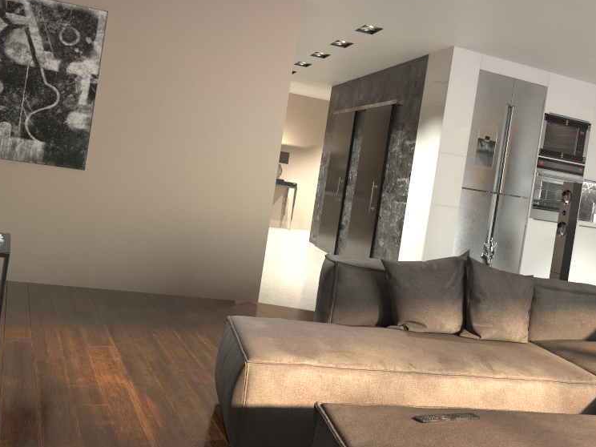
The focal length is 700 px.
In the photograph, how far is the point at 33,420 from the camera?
9.35 feet

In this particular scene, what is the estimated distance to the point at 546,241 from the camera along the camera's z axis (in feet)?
23.8

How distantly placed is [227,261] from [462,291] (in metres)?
2.66

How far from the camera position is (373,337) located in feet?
9.88

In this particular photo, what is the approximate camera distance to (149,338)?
424cm

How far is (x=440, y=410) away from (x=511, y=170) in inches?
205

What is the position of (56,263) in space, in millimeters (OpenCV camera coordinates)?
(-1734, 287, 5410)

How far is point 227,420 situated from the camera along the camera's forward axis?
2.68 meters

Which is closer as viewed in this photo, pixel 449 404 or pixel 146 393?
pixel 449 404

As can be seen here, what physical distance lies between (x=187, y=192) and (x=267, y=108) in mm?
901

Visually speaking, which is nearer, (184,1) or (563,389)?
(563,389)

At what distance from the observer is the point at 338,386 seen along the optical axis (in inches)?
105

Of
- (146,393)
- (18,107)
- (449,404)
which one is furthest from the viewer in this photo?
(18,107)

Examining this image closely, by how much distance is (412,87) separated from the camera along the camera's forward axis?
24.8 feet

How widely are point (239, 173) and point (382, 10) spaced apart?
178 centimetres

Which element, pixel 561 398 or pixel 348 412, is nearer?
pixel 348 412

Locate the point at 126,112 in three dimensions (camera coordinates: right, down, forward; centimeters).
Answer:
(-126, -82, 539)

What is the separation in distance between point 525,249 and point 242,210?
3221 millimetres

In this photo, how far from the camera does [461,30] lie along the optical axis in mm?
5895

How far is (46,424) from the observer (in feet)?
9.25

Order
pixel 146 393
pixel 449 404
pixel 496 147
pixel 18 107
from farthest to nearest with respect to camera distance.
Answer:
pixel 496 147 > pixel 18 107 > pixel 146 393 > pixel 449 404

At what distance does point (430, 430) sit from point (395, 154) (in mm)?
6085

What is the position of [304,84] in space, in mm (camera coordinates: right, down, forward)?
(114, -2266, 11481)
